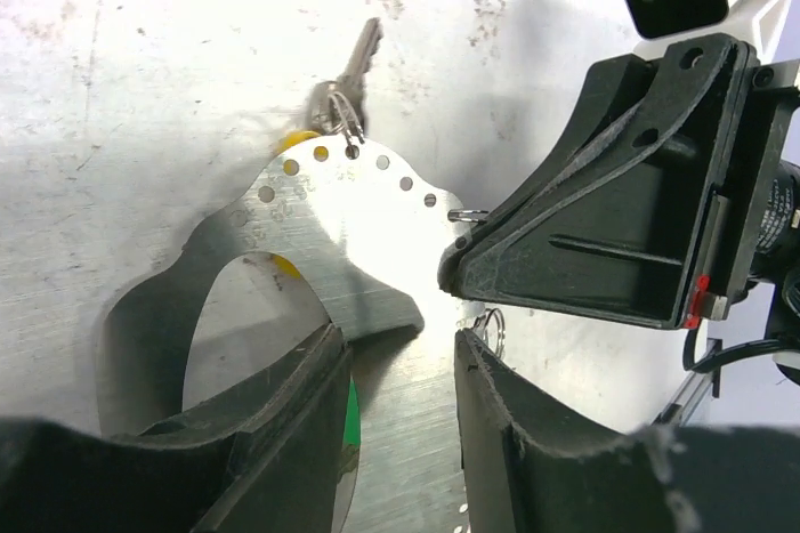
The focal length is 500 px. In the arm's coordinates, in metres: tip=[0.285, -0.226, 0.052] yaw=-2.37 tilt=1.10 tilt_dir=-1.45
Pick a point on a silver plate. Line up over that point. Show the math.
Silver plate: pixel (339, 211)
Spot straight below the gripper: (314, 319)
Error right in the image ≈ 0.008 m
Error up in the image ≈ 0.038 m
Image right, in the arm's axes = (cos(yaw), sin(yaw)) = (cos(-2.37), sin(-2.37)) = (-0.717, -0.697)
Image up, in the arm's axes = (-sin(yaw), cos(yaw)) = (0.697, -0.717)
Move = error right × image right + error up × image up = 0.008 × (-0.717, -0.697) + 0.038 × (0.697, -0.717) = (0.021, -0.033) m
Target = tip + move = (0.285, -0.226) + (0.021, -0.033) = (0.306, -0.259) m
Length of the move = √(0.021² + (-0.033)²) = 0.039 m
Already lined up (within 0.02 m)? 0.039 ≥ 0.02, so no
